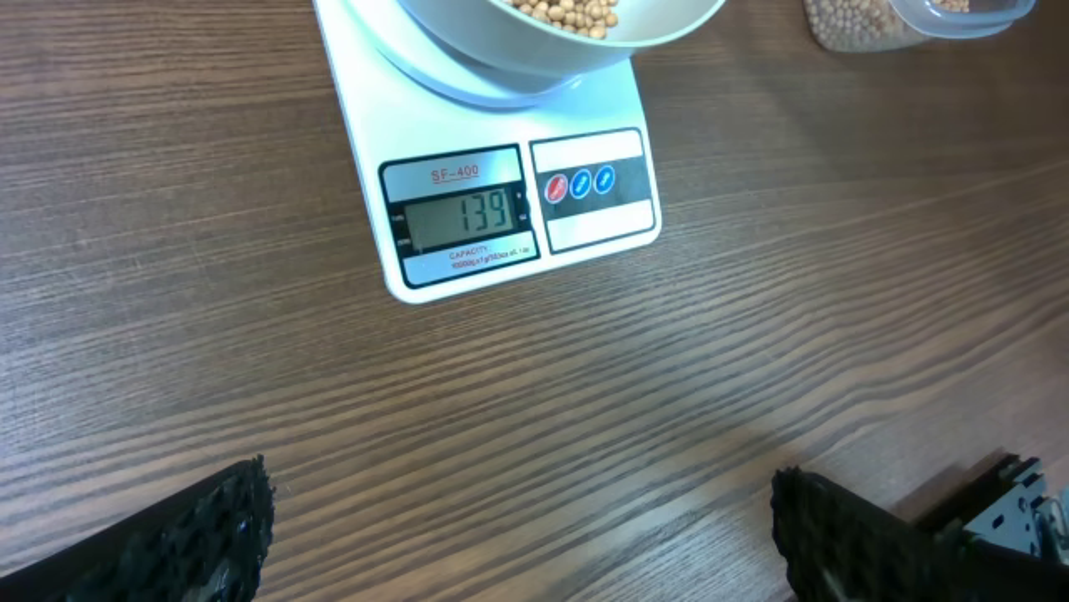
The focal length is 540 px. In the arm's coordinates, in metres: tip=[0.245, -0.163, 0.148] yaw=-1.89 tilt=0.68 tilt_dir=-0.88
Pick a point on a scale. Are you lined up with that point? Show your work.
Scale: pixel (506, 161)
Going straight down, the gripper lands at: (390, 412)
Gap right in the image ~ 0.046 m
Gap up in the image ~ 0.116 m
Image right, in the arm's axes = (cos(yaw), sin(yaw)) = (cos(-1.89), sin(-1.89)) = (-0.314, -0.949)
Image up, in the arm's axes = (-sin(yaw), cos(yaw)) = (0.949, -0.314)
Move = gap right * image right + gap up * image up = 0.046 * (-0.314, -0.949) + 0.116 * (0.949, -0.314) = (0.096, -0.080) m
Target = tip + move = (0.245, -0.163) + (0.096, -0.080) = (0.341, -0.243) m
Length of the move = sqrt(0.096**2 + (-0.080)**2) = 0.125 m
Lined up (within 0.02 m)? 0.125 >= 0.02, so no
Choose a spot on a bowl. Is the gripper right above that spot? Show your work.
Bowl: pixel (513, 42)
Going straight down, the gripper lands at: (390, 412)
Gap right in the image ~ 0.023 m
Gap up in the image ~ 0.133 m
Image right, in the arm's axes = (cos(yaw), sin(yaw)) = (cos(-1.89), sin(-1.89)) = (-0.314, -0.949)
Image up, in the arm's axes = (-sin(yaw), cos(yaw)) = (0.949, -0.314)
Move = gap right * image right + gap up * image up = 0.023 * (-0.314, -0.949) + 0.133 * (0.949, -0.314) = (0.119, -0.064) m
Target = tip + move = (0.245, -0.163) + (0.119, -0.064) = (0.364, -0.227) m
Length of the move = sqrt(0.119**2 + (-0.064)**2) = 0.135 m
Lined up (within 0.02 m)? 0.135 >= 0.02, so no
